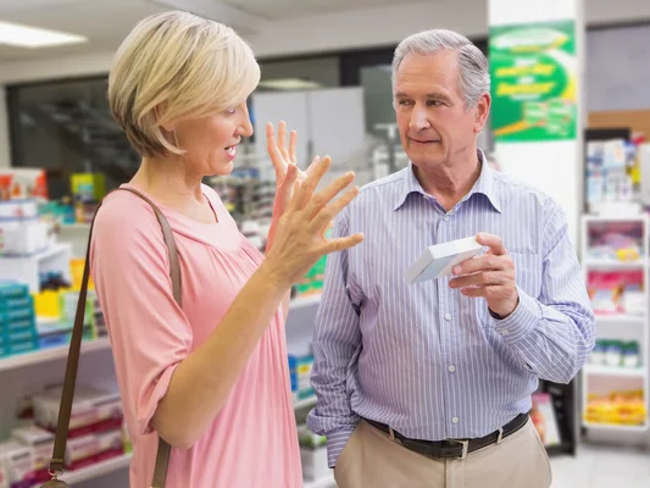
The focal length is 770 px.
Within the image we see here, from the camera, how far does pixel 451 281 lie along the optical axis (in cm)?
153

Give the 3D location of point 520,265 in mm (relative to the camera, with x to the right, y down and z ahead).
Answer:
(474, 52, 1871)

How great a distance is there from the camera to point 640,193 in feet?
18.4

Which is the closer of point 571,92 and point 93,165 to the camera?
point 571,92

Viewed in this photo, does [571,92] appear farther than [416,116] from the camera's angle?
Yes

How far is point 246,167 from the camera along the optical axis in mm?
4891

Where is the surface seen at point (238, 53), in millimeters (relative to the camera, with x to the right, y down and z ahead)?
(-150, -330, 1326)

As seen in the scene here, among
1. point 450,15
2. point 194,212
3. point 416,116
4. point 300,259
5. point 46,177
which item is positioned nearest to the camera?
point 300,259

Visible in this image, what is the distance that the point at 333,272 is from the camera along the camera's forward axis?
2.01m

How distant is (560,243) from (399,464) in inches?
26.6

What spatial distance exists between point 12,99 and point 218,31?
40.4ft

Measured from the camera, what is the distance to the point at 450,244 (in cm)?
141

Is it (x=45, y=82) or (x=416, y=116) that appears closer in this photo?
(x=416, y=116)

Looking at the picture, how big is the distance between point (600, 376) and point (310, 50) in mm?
5234

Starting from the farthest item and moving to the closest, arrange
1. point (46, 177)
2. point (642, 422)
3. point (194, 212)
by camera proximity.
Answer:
point (46, 177), point (642, 422), point (194, 212)

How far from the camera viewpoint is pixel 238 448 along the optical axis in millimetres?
1395

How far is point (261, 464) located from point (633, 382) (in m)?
4.84

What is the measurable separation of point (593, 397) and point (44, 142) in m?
9.56

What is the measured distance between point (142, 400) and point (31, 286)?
3935 mm

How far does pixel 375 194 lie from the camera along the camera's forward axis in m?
2.01

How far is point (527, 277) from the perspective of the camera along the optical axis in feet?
6.14

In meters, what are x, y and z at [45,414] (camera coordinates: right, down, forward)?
(-1.10, 0.67, 3.01)

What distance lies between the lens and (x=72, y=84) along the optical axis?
11780 millimetres
